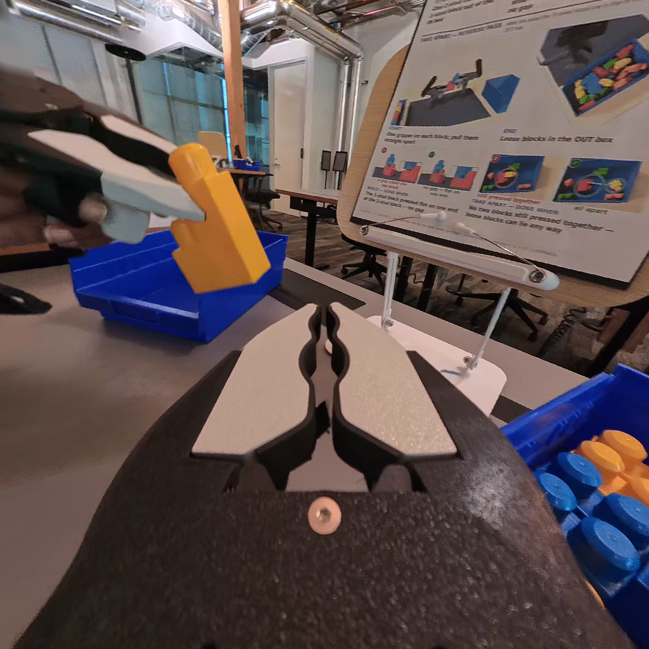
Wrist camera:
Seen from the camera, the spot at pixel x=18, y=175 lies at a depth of 16.3 cm.
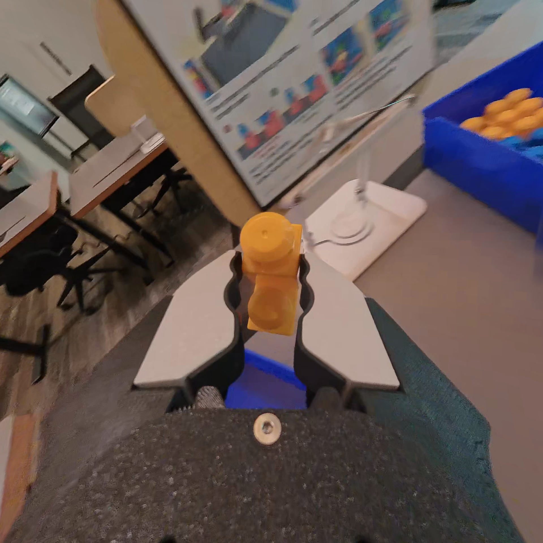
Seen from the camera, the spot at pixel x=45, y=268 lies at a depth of 158.2 cm.
